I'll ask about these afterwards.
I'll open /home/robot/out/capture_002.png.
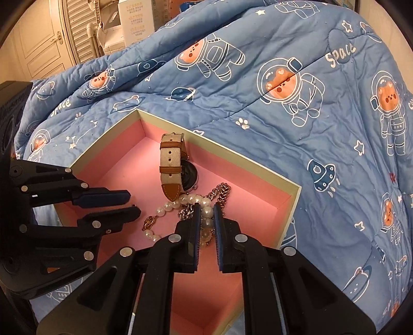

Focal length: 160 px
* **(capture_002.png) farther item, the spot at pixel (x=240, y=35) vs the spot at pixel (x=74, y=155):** The spot at pixel (x=74, y=155).
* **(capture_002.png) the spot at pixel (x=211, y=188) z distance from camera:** 165mm.
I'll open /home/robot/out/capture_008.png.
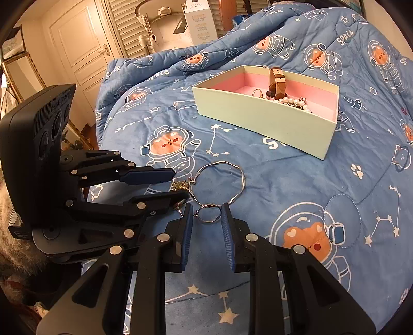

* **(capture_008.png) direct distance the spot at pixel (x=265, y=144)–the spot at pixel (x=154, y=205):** 136mm.
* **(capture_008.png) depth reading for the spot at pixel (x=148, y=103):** 314mm.
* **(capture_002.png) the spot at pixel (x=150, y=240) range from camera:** 134mm.
